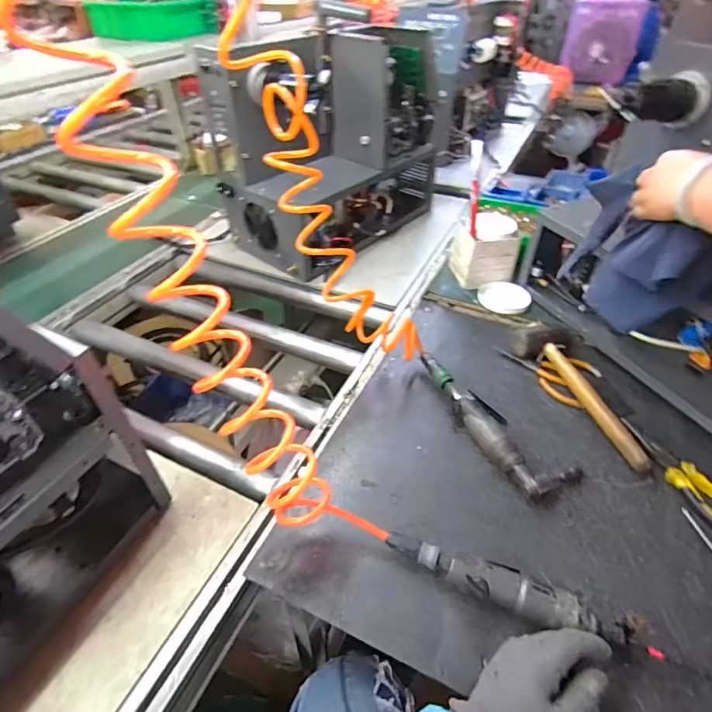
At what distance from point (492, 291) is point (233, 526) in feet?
2.149

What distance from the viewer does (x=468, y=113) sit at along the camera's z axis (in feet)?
5.386

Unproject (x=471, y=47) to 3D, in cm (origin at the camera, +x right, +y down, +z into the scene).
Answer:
(40.1, -107.5, 151.5)

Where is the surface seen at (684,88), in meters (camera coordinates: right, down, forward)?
(0.496, -0.403, 0.656)

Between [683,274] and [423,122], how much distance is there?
30.73 inches

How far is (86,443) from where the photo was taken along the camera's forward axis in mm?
463

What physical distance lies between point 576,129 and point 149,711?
261.6 centimetres

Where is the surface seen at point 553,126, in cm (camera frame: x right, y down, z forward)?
(88.5, -102.7, 194.8)

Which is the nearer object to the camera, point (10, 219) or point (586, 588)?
point (586, 588)

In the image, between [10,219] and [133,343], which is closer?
[133,343]

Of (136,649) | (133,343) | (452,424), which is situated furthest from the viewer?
(133,343)

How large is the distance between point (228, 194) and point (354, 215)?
1.134 feet

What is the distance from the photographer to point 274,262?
3.362 feet

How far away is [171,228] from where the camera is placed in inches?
15.03

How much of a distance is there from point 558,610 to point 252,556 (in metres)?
0.352

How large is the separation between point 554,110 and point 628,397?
1827 mm

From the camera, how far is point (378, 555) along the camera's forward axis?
0.531 meters

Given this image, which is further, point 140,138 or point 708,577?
point 140,138

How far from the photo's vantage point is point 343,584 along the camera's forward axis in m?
0.506

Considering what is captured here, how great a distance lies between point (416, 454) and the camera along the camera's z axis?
0.644m

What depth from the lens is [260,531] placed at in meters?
0.568

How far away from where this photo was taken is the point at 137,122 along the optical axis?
6.202ft

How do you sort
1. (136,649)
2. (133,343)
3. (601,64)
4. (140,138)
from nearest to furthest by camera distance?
(136,649), (133,343), (140,138), (601,64)
